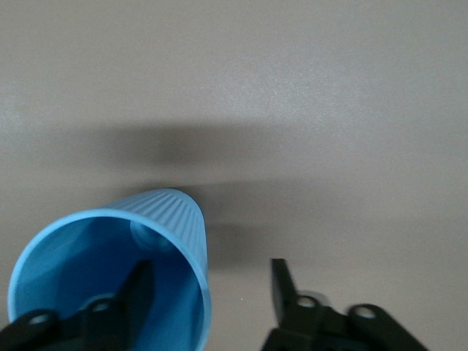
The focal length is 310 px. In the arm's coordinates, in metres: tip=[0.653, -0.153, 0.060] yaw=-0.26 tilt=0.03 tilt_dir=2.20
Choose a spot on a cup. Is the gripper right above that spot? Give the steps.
Cup: pixel (153, 222)
Going straight down, the gripper lands at: (211, 272)
Offset right in the picture ≈ -0.019 m
Offset up in the picture ≈ 0.038 m
Picture right, in the arm's axes = (cos(yaw), sin(yaw)) = (cos(-0.26), sin(-0.26)) = (0.966, -0.257)
Picture up, in the arm's axes = (-sin(yaw), cos(yaw)) = (0.257, 0.966)
Move = offset right * picture right + offset up * picture up = -0.019 * (0.966, -0.257) + 0.038 * (0.257, 0.966) = (-0.009, 0.042) m
New position = tip + move = (0.653, -0.153) + (-0.009, 0.042) = (0.644, -0.111) m
Length of the move = sqrt((-0.009)^2 + 0.042^2) = 0.043 m
Lined up (within 0.02 m)? 0.043 >= 0.02, so no
